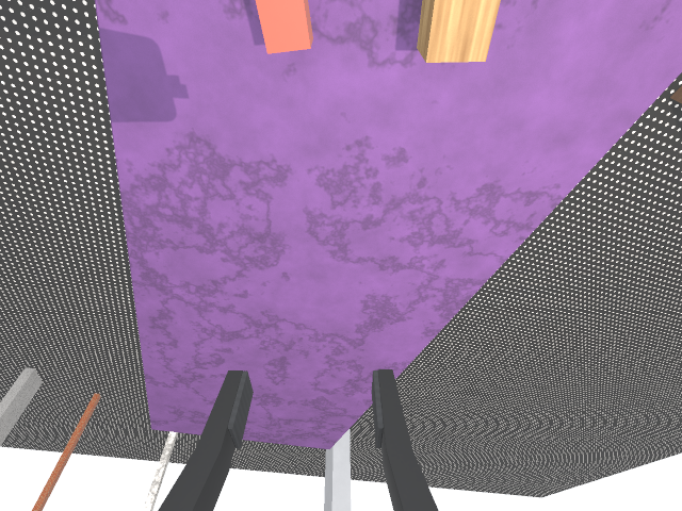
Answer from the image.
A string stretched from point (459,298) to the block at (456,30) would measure 42 centimeters.
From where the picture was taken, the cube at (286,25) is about 28 centimeters away.
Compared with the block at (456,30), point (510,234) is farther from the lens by 21 centimeters.
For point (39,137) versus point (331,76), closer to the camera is point (331,76).
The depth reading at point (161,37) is 32 centimeters.
